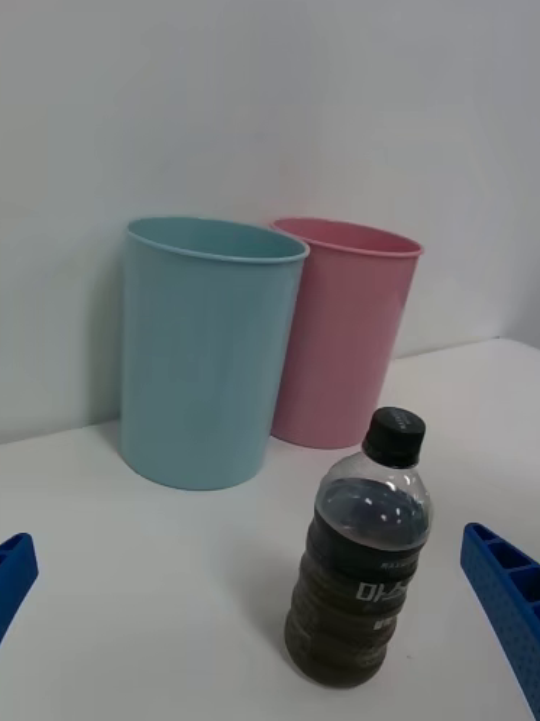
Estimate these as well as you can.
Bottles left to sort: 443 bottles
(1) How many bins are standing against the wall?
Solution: There are two bins against the wall.
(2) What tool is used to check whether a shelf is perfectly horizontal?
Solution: A spirit level
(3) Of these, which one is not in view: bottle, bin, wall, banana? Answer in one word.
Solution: Banana
(4) Is point (158,167) at a shallower depth than point (235,660)? Answer yes or no.
Solution: no
(5) Which is the far one, point (521,435) or the PET bottle at (358,558)?
Solution: Point (521,435), I'd say.
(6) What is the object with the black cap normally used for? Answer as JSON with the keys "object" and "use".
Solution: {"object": "bottle", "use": "holding a drink"}
(7) closest to cam between point (336,697) and point (38,191)?
Solution: It's point (336,697).
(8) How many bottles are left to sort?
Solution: 443 bottles
(9) What's the depth to point (301,57)? No need to be exact.
Solution: Its depth is about 59 cm.
